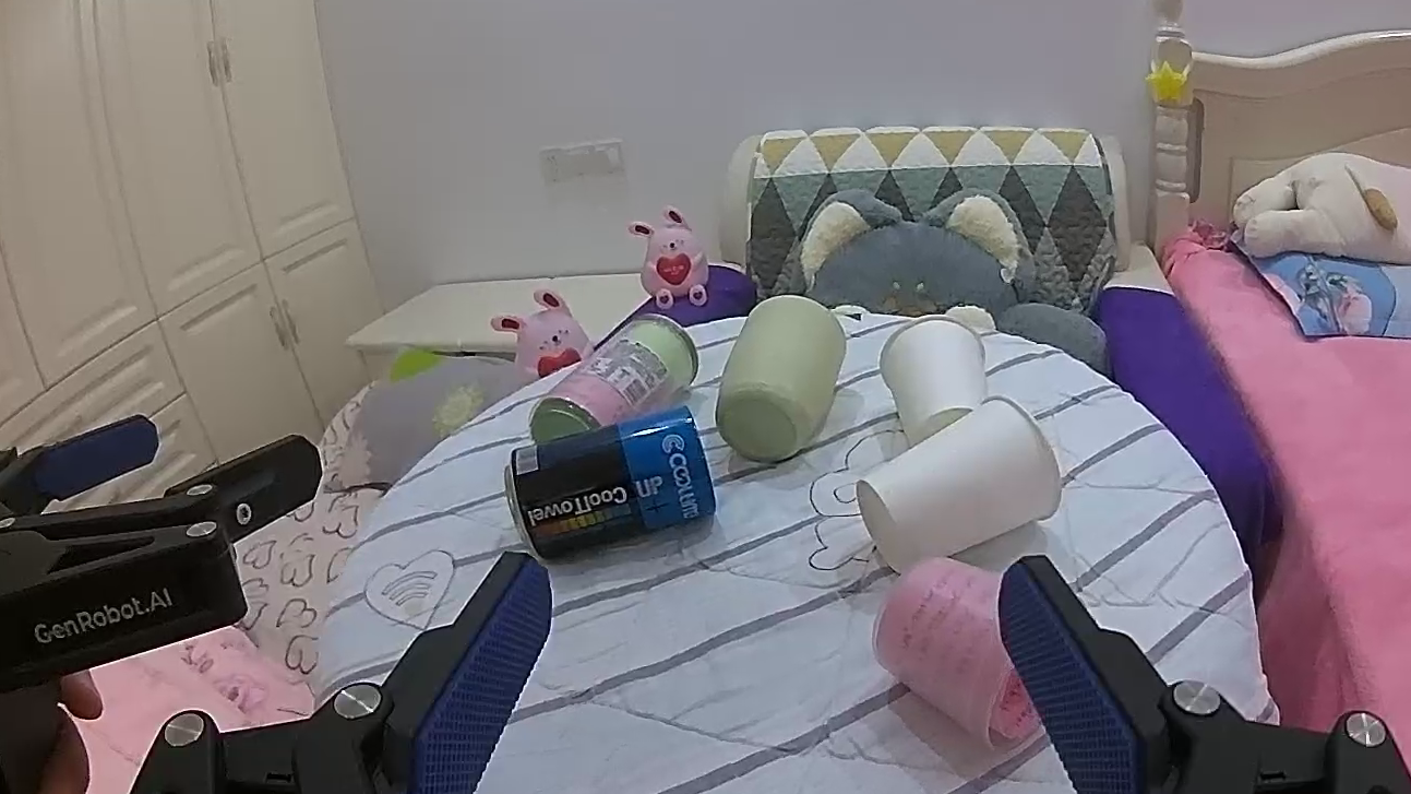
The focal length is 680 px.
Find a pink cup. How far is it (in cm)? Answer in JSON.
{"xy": [954, 650], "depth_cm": 22.1}
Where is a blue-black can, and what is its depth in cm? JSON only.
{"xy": [616, 497], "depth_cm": 34.4}
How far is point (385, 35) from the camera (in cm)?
145.4
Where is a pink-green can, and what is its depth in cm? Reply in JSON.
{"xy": [616, 382], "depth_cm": 42.4}
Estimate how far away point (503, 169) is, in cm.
156.0
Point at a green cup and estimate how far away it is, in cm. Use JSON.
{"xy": [781, 377], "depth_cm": 40.9}
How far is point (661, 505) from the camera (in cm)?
35.2
